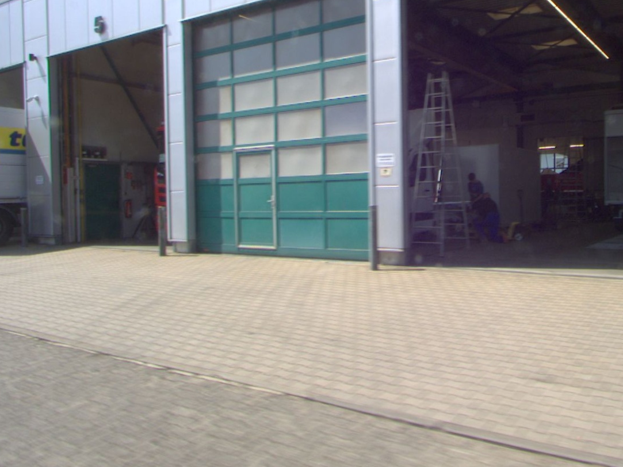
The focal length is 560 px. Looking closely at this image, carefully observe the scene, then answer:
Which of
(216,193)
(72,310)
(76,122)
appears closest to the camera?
(72,310)

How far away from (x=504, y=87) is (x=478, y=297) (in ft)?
84.8

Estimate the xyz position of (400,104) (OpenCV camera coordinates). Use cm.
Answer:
(144, -201, 895)

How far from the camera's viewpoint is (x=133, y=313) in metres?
7.07

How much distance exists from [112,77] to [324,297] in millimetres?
13485

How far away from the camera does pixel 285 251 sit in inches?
438

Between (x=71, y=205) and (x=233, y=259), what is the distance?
26.6 ft

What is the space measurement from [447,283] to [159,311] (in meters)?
3.69

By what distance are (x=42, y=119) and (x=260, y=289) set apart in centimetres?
1093

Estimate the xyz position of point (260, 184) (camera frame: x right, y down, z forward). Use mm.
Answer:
(-975, -930, 11456)

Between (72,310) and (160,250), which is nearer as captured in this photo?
(72,310)

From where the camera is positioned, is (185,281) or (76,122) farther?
(76,122)

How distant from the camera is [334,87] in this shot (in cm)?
1011

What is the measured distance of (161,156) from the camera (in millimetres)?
15973

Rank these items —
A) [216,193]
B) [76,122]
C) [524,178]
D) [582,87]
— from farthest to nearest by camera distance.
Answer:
1. [582,87]
2. [524,178]
3. [76,122]
4. [216,193]

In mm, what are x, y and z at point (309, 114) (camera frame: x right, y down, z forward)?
(-11, -2123, 10540)

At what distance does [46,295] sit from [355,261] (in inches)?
183

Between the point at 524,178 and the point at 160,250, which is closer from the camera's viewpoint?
the point at 160,250

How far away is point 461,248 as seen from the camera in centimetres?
1185

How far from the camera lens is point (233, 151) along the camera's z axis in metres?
11.9

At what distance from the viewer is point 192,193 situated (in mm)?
12606

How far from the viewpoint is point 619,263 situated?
28.3 ft

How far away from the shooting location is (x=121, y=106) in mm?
18342
